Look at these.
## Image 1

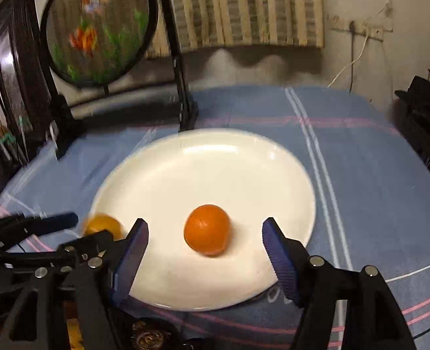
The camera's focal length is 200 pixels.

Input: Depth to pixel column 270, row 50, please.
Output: ~31.7 inches
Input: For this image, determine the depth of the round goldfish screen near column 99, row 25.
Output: ~10.5 inches
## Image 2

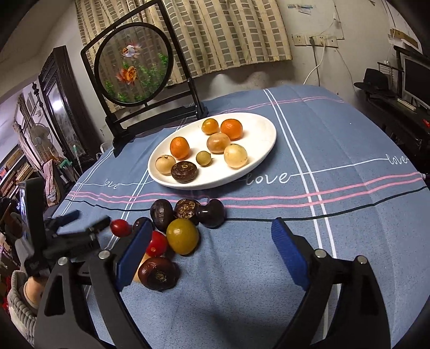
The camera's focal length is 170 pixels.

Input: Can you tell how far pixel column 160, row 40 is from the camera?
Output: ~13.6 inches
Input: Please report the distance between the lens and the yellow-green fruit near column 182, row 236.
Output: ~6.6 inches
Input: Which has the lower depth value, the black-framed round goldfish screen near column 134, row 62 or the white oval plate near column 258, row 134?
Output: the white oval plate
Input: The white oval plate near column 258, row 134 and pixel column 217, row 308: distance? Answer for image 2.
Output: ~11.6 inches
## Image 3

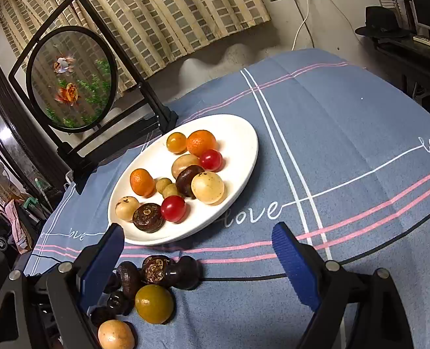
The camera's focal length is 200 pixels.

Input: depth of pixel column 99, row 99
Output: ~16.5 inches
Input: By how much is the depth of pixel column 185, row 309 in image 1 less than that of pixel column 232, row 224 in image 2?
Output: 2.7 inches
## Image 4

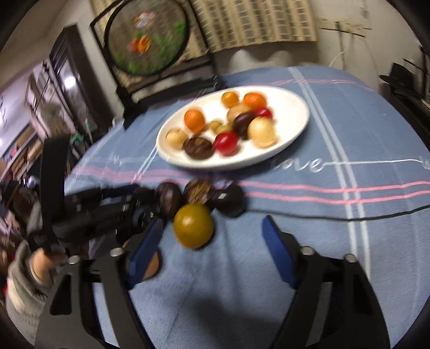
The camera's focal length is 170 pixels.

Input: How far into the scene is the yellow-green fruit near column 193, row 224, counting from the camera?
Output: ~5.3 inches
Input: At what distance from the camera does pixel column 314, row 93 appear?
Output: ~10.5 inches
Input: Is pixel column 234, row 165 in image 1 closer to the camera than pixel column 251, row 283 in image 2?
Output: no
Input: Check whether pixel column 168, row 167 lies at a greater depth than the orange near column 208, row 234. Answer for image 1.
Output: yes
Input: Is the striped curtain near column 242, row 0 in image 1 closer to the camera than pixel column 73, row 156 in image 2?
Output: yes
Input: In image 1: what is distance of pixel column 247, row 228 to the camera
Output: ~8.1 inches
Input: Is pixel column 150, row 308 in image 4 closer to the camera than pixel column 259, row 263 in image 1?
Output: yes
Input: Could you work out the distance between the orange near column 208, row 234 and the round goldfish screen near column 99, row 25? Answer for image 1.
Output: ~16.5 inches
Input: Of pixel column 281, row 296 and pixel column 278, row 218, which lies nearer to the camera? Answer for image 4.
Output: pixel column 281, row 296
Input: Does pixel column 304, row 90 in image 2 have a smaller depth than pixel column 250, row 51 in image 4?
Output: yes
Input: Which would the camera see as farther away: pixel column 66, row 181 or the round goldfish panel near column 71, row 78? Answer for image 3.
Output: pixel column 66, row 181
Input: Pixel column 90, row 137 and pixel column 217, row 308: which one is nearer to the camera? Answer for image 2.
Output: pixel column 217, row 308
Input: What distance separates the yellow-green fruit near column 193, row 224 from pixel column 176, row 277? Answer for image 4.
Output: ~2.3 inches
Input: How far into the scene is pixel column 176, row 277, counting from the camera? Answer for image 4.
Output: ~5.1 inches
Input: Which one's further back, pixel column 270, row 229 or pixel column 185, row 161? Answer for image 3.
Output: pixel column 185, row 161
